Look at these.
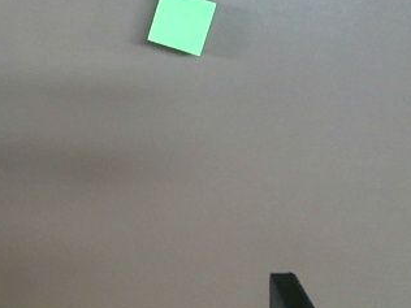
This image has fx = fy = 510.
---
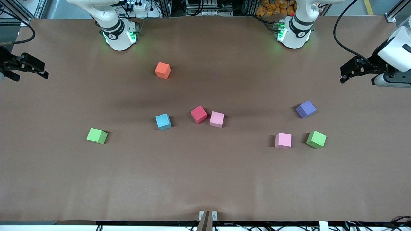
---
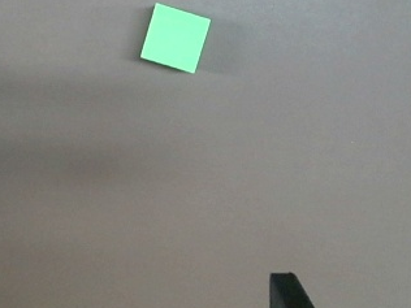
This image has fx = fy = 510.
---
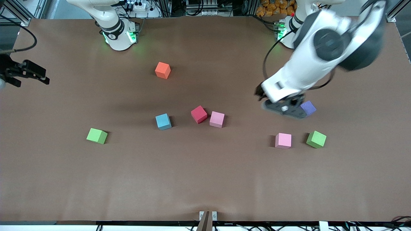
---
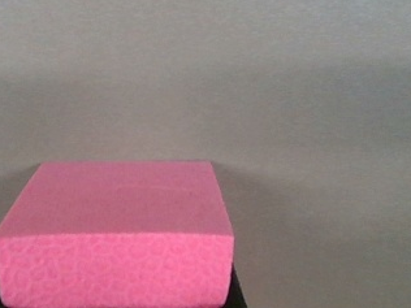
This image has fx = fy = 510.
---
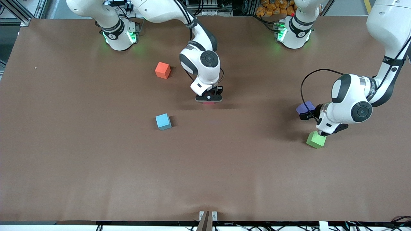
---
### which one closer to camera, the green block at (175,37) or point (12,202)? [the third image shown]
The green block at (175,37).

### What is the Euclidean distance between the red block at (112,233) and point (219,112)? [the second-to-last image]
About 7.2 centimetres.

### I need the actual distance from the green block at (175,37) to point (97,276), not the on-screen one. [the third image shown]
About 32.6 centimetres.

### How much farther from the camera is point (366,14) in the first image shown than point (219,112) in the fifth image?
42.1 centimetres.

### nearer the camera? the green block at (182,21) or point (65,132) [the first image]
The green block at (182,21).

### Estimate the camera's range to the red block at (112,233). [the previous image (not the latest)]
About 11.9 centimetres.

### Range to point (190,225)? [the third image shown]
About 64.0 centimetres.

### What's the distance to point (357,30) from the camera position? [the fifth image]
About 17.5 centimetres.

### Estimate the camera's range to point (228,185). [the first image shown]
About 64.8 centimetres.

